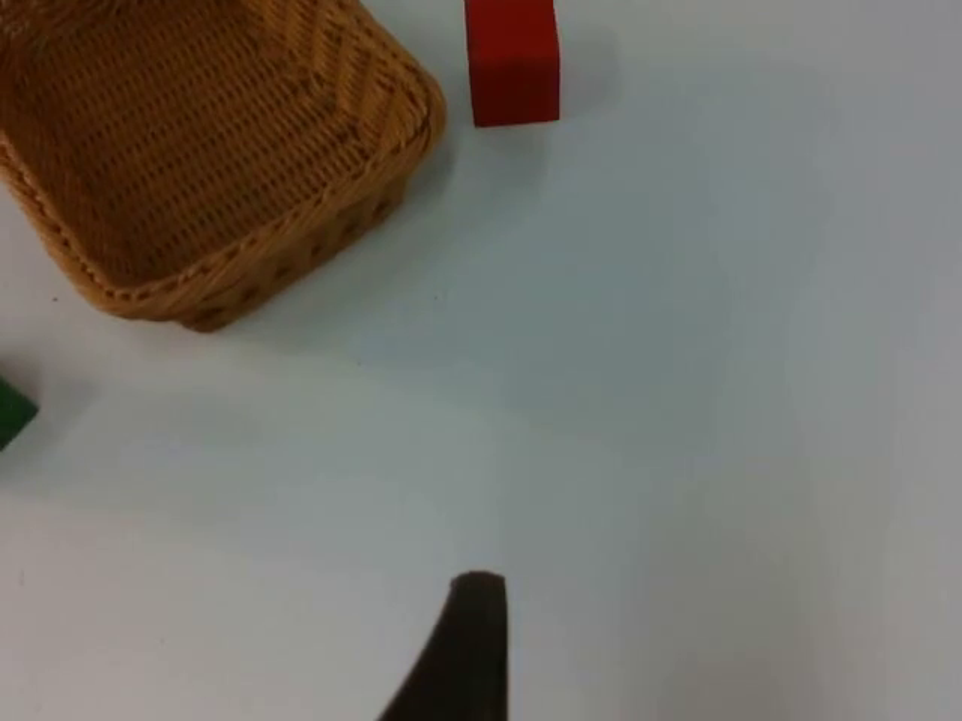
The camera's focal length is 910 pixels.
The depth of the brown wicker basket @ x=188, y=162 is 51.0 cm.
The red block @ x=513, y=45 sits 48.0 cm from the camera.
